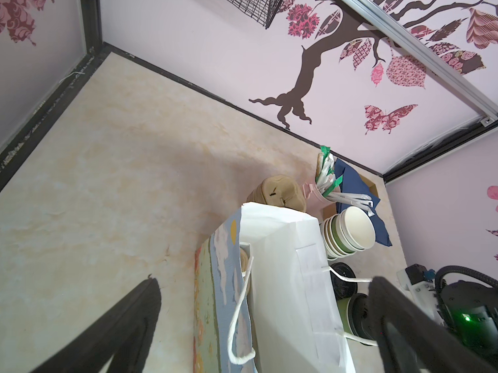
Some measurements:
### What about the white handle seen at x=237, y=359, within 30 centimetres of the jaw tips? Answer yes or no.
Yes.

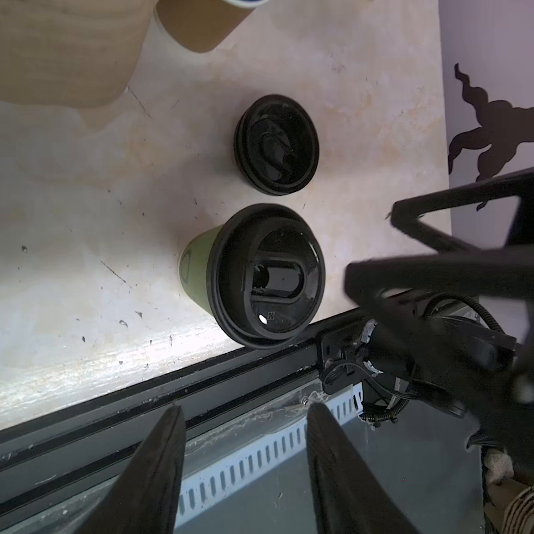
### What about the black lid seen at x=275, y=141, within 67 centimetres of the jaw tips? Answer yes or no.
Yes.

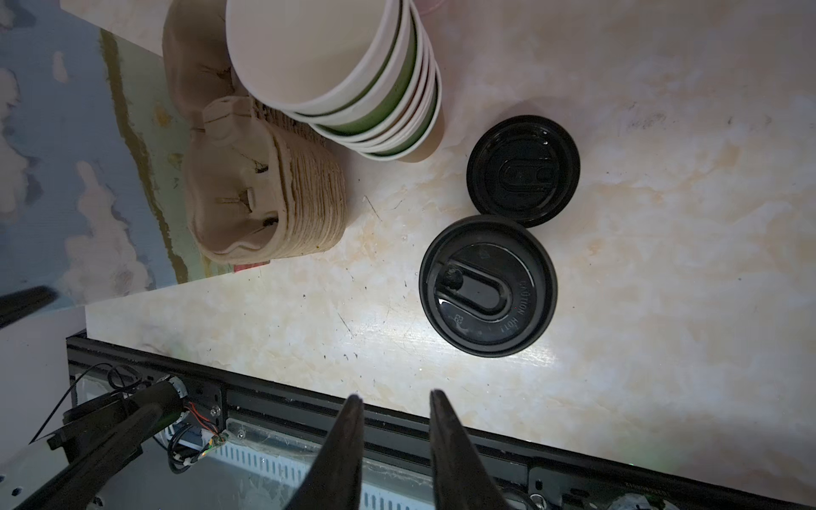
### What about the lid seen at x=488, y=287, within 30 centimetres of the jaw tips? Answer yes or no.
Yes.

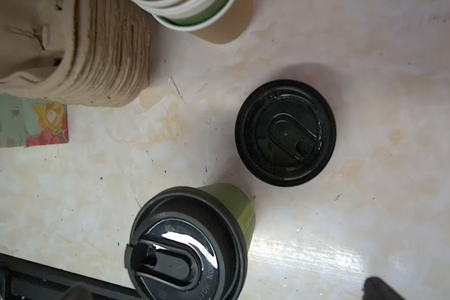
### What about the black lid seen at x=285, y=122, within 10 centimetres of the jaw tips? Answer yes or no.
No.

